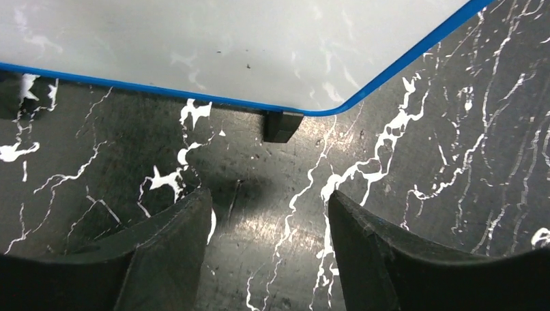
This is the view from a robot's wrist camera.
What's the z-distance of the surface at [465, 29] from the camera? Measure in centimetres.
Around 22.6 cm.
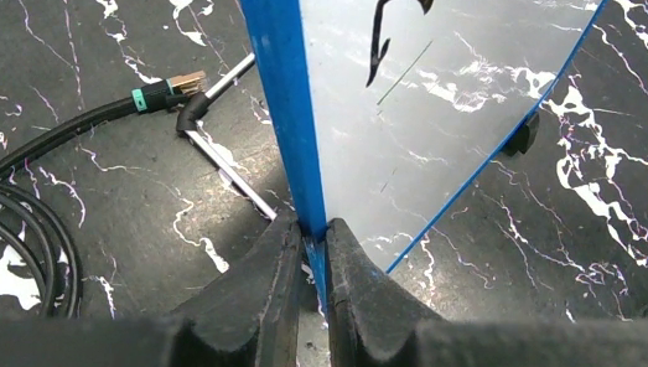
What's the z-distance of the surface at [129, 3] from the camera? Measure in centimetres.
Around 32.0 cm.
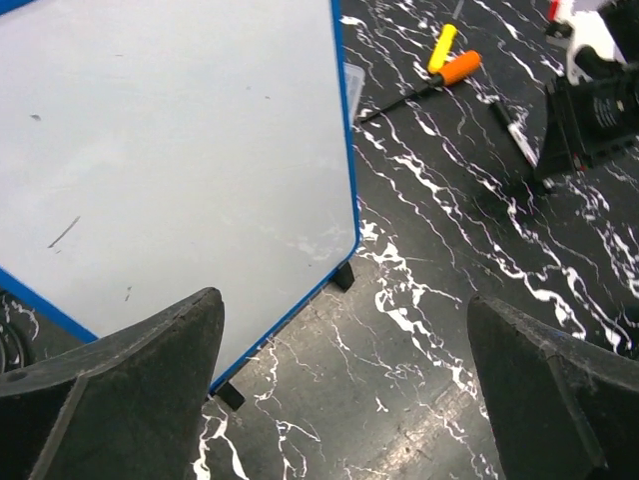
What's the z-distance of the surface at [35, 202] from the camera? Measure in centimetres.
Around 18.3 cm.
